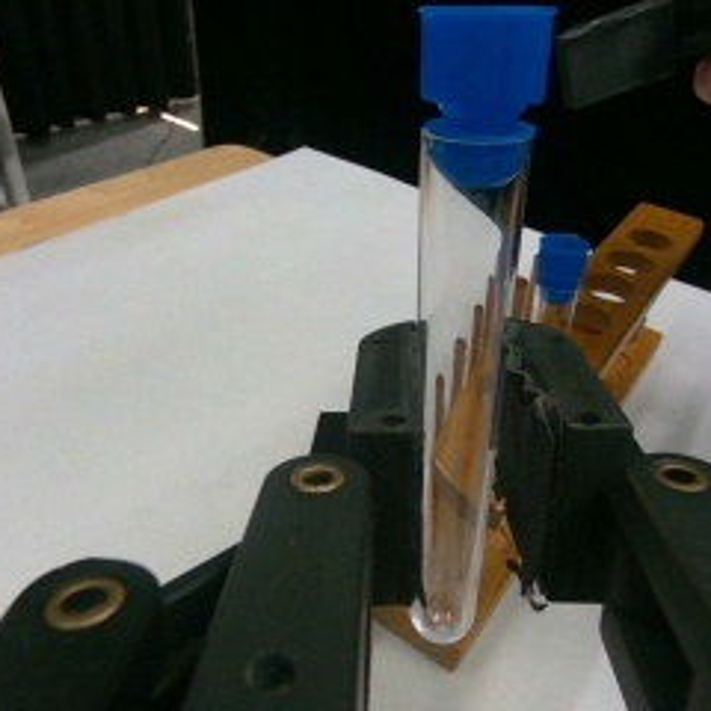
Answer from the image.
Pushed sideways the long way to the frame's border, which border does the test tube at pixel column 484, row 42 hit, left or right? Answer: left
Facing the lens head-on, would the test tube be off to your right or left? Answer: left
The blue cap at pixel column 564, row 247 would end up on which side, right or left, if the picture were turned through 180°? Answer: left
